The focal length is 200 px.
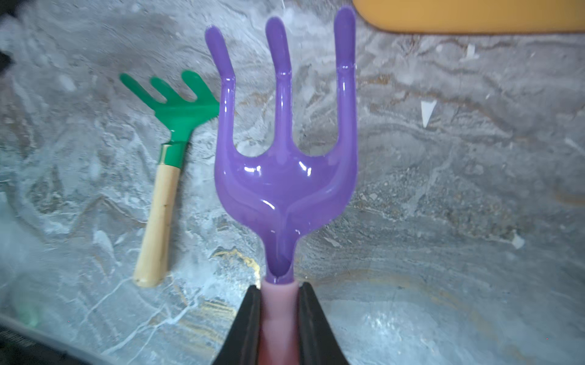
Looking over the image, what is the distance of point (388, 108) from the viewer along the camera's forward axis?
0.518ft

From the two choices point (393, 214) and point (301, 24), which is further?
point (301, 24)

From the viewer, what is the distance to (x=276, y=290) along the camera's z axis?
0.264 ft

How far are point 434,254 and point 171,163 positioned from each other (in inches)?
8.23

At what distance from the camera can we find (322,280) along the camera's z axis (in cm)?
15.0

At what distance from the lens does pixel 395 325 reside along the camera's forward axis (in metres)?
0.137

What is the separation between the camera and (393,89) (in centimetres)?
15.9

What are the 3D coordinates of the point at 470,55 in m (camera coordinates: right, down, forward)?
(0.139, -0.086, 0.150)

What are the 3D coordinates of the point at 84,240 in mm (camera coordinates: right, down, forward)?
(-199, 57, 206)

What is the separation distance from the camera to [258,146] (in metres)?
0.177

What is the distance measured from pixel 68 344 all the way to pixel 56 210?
0.406 feet

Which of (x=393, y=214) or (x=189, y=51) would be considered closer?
(x=393, y=214)

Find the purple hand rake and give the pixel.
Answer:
(281,176)

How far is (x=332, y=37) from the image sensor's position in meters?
0.177

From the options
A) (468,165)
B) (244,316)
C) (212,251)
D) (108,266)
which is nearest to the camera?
(244,316)

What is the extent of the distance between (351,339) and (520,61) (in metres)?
0.216

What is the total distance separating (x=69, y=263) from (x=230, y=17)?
0.283 metres

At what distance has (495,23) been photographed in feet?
0.473
